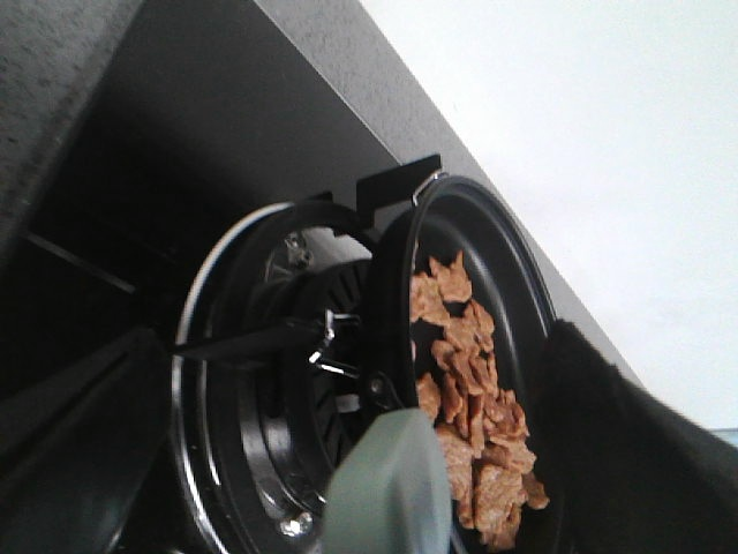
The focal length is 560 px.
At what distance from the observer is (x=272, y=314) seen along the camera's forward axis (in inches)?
8.52

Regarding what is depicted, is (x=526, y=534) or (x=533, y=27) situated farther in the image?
(x=533, y=27)

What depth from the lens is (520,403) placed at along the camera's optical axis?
286 millimetres

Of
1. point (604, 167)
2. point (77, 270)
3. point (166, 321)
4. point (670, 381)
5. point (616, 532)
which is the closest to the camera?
point (616, 532)

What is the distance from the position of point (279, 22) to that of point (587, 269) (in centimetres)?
47.2

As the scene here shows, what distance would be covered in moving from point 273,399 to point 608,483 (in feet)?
0.483

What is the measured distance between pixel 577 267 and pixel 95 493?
0.629 meters

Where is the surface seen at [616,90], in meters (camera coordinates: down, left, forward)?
(-0.121, -0.185, 0.428)

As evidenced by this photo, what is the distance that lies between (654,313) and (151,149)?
0.673 metres

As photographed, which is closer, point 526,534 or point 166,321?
point 166,321

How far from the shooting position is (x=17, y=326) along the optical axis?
0.163m

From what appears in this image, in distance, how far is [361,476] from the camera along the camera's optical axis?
0.090 m

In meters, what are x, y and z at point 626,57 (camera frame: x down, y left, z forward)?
(-0.137, -0.181, 0.402)

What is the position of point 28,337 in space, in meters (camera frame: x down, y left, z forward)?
(0.025, 0.098, 0.164)

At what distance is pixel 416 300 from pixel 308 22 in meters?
0.199

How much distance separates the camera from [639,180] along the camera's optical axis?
0.509m

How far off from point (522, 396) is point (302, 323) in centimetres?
16.8

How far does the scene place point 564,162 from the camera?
19.72 inches

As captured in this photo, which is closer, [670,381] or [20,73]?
[20,73]

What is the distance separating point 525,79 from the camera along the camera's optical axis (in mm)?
428

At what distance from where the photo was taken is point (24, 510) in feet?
0.215

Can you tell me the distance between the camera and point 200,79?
24.6cm

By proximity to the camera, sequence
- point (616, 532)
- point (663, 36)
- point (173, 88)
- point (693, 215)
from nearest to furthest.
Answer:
point (616, 532) → point (173, 88) → point (663, 36) → point (693, 215)
